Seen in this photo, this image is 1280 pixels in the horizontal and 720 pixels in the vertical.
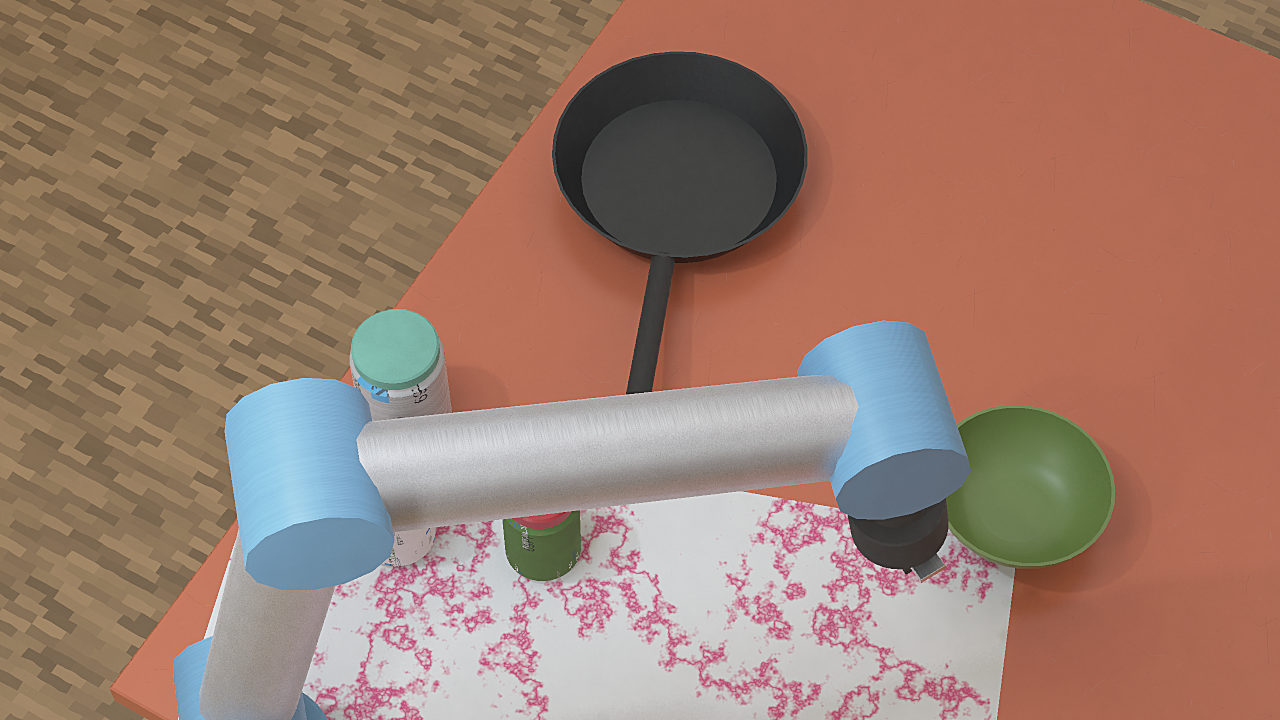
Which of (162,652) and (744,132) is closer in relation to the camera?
(162,652)

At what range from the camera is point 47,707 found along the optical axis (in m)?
2.897

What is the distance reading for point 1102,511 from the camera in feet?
6.426

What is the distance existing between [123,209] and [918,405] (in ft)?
6.516

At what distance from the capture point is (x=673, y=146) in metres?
2.202

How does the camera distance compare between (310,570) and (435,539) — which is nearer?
(310,570)

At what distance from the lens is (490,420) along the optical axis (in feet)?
4.965

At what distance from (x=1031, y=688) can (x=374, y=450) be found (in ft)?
2.278

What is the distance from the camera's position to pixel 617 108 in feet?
7.273

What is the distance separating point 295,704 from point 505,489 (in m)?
0.331

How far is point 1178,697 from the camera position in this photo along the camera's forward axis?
1.911m

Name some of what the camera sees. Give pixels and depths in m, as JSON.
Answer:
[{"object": "jar", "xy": [400, 366], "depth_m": 1.920}, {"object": "pan", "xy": [677, 168], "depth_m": 2.188}]

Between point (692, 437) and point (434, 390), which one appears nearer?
point (692, 437)

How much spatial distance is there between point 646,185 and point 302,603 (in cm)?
73.8

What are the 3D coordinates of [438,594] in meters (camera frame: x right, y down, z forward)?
(-0.172, 0.200, 1.957)

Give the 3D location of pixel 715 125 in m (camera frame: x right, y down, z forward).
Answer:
(0.073, -0.227, 2.215)

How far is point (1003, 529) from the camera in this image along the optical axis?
78.25 inches

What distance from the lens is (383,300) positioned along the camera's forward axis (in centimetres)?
322.0
